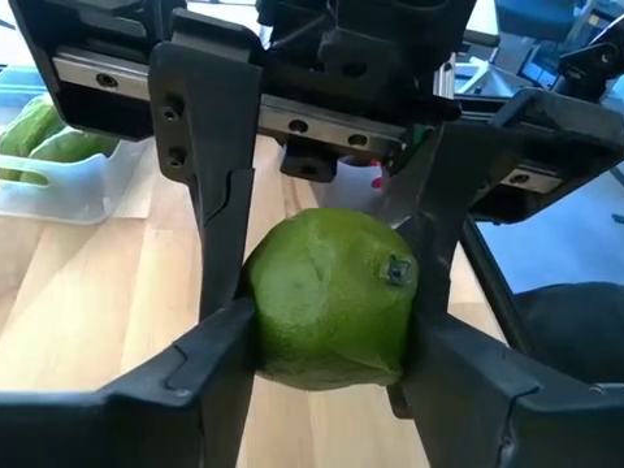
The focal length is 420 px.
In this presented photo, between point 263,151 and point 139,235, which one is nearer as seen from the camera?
point 139,235

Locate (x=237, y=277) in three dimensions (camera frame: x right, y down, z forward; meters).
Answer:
(-0.019, 0.011, 0.105)

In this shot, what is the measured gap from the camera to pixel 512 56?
2.49m

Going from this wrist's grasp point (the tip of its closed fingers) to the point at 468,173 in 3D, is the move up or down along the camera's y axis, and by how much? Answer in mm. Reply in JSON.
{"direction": "up", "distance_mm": 37}

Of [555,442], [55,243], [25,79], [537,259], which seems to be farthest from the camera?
[537,259]

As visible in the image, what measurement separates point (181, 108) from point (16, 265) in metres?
0.34

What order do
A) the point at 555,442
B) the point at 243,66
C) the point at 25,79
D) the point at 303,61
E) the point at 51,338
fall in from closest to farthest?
1. the point at 555,442
2. the point at 243,66
3. the point at 303,61
4. the point at 51,338
5. the point at 25,79

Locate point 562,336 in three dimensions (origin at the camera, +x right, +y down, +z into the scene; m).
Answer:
(0.298, 0.122, 0.514)

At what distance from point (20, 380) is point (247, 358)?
295mm

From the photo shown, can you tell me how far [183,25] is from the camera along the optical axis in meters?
0.11

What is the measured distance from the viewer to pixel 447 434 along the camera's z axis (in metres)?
0.08

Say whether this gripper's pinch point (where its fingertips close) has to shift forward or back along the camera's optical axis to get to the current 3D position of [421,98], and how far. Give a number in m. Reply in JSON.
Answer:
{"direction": "forward", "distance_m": 0.028}

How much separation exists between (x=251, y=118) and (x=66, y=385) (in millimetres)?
285

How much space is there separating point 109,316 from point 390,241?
307 millimetres

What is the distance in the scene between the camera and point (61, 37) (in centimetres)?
11.4

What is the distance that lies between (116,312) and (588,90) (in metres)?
0.67

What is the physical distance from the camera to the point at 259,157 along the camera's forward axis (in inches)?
20.04

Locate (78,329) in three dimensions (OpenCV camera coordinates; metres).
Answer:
(-0.186, 0.076, 0.324)

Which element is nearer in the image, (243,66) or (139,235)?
(243,66)

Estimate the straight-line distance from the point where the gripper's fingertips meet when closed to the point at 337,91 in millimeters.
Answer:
68

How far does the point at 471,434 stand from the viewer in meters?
0.07

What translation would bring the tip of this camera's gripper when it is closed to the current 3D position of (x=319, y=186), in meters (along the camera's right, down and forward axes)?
(0.003, -0.071, 0.346)

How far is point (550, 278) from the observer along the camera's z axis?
1.51m

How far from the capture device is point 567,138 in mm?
129

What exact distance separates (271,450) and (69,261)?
0.24 metres

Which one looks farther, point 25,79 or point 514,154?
point 25,79

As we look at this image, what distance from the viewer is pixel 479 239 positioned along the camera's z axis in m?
0.47
